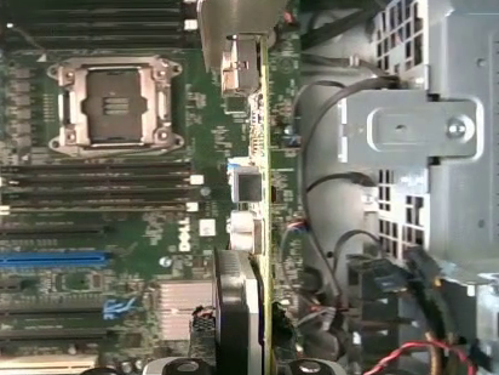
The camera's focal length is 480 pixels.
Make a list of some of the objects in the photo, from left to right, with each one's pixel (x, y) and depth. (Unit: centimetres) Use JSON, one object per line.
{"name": "black RAM slot", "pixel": [16, 41], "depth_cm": 36.0}
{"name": "black RAM slot", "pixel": [91, 193], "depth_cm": 36.5}
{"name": "silver CPU socket", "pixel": [107, 104], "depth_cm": 36.4}
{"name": "black RAM slot", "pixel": [125, 206], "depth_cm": 36.7}
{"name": "black RAM slot", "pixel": [143, 166], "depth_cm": 36.5}
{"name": "black RAM slot", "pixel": [164, 181], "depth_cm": 36.6}
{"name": "black cable", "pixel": [316, 37], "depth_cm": 38.1}
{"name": "black cable", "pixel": [359, 179], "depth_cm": 38.1}
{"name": "black cable", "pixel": [372, 83], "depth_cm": 30.0}

